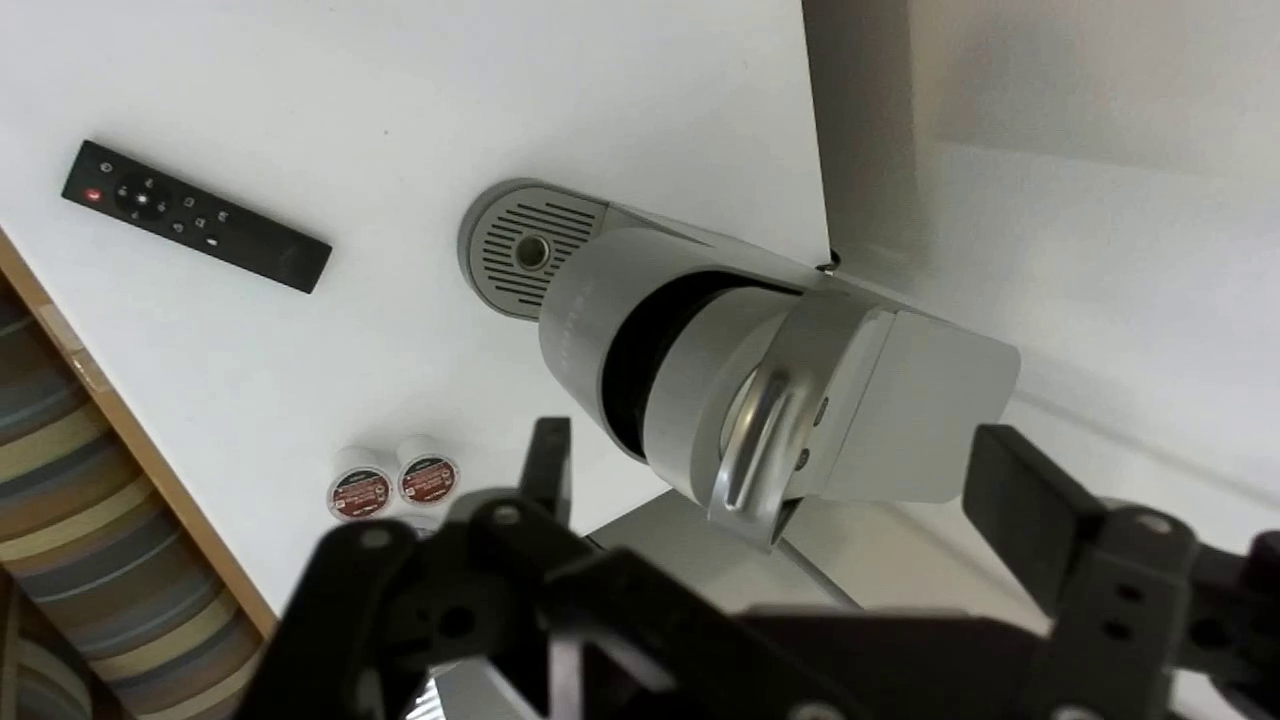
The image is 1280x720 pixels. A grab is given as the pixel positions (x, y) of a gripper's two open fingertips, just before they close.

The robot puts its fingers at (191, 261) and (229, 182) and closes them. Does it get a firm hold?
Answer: Yes

